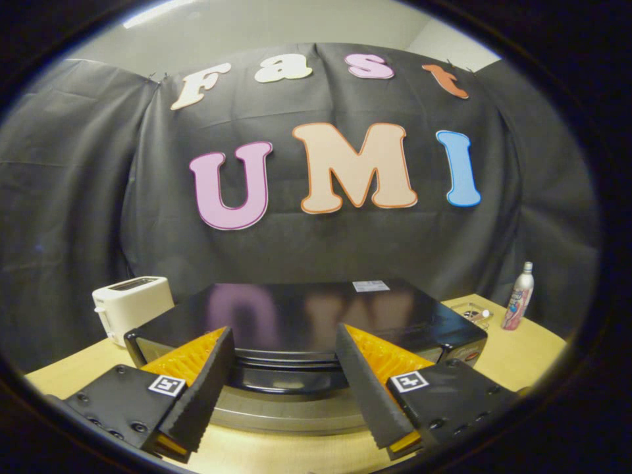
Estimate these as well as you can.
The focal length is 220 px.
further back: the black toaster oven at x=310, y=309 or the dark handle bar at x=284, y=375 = black toaster oven
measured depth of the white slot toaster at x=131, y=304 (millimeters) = 310
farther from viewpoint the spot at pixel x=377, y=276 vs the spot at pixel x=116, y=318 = spot at pixel x=377, y=276
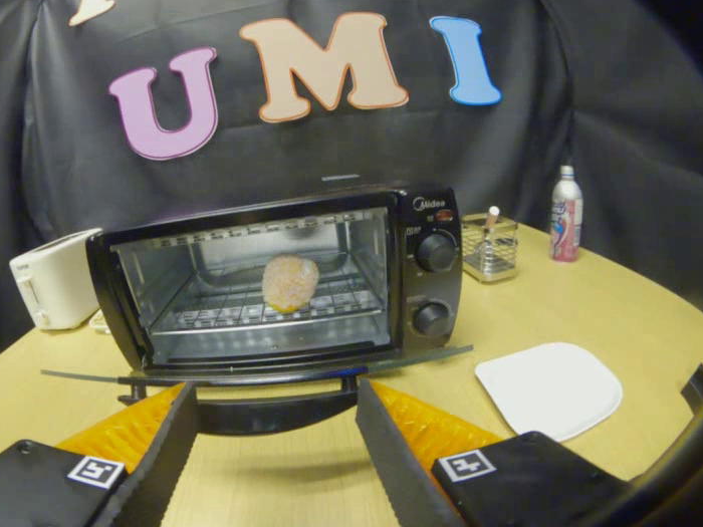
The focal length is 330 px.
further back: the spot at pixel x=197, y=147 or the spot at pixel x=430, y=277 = spot at pixel x=197, y=147
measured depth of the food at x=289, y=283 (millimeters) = 316
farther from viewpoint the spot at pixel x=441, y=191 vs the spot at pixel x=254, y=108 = spot at pixel x=254, y=108
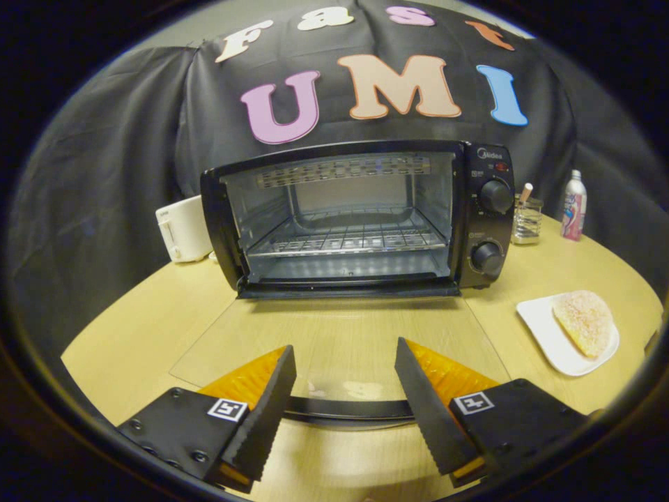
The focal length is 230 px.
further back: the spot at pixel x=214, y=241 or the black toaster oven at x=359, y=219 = black toaster oven at x=359, y=219
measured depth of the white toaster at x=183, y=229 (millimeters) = 444
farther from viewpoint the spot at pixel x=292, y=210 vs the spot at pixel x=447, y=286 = spot at pixel x=292, y=210
